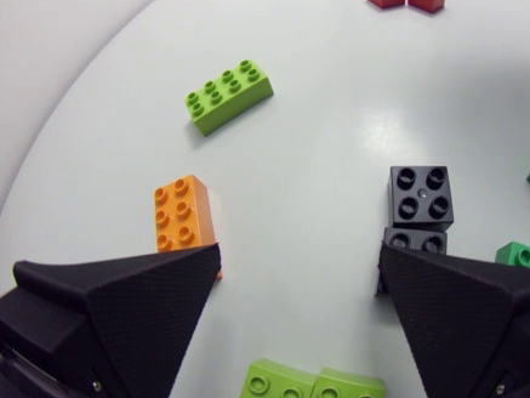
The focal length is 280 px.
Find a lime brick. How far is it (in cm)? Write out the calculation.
Position in the image: (228, 94)
Opposite edges: (190, 118), (264, 72)
Apparent size = √((264 − 190)² + (118 − 72)²) = 87 px
True size ≈ 6.3 cm
Distance = focal length × true size / apparent size = 280 × 6.3 / 87 = 20.3 cm
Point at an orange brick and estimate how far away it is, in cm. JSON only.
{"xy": [183, 212], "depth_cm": 14.6}
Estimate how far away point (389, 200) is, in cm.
13.6
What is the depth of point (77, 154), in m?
0.242
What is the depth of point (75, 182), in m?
0.220
